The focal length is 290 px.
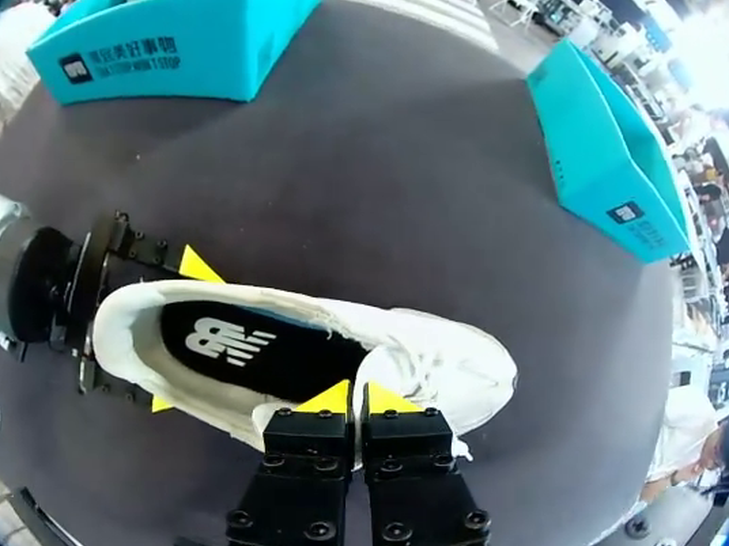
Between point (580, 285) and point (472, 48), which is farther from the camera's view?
point (472, 48)

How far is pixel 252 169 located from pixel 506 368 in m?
0.274

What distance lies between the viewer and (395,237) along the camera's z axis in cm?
25.6

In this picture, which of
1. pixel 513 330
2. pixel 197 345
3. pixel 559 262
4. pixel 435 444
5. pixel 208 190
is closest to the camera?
pixel 435 444

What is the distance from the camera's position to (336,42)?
29.8 centimetres

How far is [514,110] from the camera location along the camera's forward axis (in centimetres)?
35.5

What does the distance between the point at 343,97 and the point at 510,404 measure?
382mm

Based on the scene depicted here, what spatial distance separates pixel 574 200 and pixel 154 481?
1.929ft

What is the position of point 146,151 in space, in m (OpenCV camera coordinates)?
(-0.224, -0.127, 0.211)

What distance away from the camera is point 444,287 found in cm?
25.8

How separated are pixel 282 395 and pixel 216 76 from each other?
0.981 feet

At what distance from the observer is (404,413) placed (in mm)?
90

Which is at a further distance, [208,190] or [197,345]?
[208,190]

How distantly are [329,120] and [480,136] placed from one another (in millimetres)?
192

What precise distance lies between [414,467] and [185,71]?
0.353 metres

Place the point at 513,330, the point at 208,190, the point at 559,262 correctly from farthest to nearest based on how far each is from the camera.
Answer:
the point at 559,262
the point at 513,330
the point at 208,190

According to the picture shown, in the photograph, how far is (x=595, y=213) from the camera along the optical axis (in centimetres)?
31.9

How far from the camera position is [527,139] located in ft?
1.131

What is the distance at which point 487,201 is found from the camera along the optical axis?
11.55 inches

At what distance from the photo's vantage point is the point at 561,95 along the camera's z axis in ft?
1.016

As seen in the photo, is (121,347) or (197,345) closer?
(121,347)

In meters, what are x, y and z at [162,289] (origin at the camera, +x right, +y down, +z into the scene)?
(-0.100, 0.008, 0.117)

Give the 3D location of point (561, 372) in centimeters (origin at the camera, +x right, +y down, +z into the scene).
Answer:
(24.4, 12.3, 27.9)
